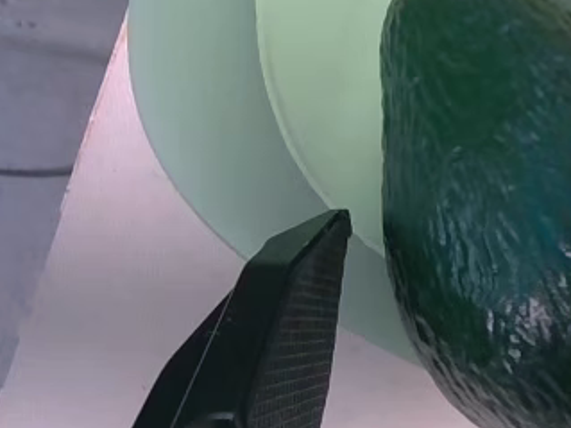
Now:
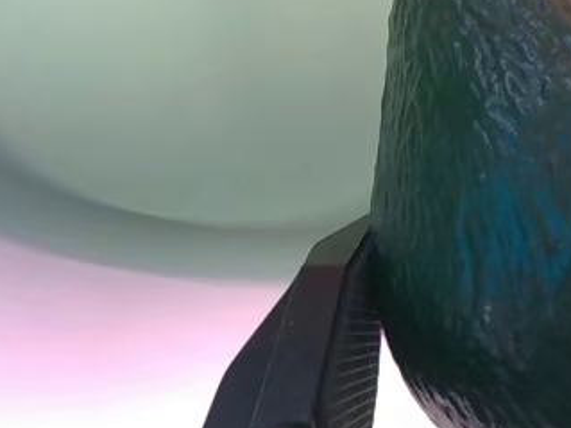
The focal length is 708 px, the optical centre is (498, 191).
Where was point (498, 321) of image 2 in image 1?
moved
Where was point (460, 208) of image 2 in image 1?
moved
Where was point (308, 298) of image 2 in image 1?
on the gripper
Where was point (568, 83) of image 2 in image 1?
moved
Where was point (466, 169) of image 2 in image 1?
moved
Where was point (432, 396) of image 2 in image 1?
on the gripper
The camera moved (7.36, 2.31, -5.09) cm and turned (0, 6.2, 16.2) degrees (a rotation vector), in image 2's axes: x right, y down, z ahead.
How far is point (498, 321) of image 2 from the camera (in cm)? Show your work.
In image 1: it moved, so can't triangulate
Depth ≈ 9.6 cm
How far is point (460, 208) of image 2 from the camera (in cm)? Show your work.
In image 1: it moved, so can't triangulate
Depth ≈ 9.9 cm
